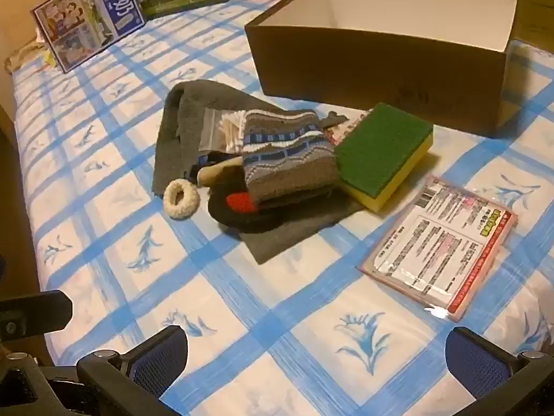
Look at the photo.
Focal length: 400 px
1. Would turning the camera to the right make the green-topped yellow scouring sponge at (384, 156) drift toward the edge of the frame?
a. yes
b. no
b
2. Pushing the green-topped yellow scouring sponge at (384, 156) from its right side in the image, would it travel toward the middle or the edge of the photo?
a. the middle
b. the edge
a
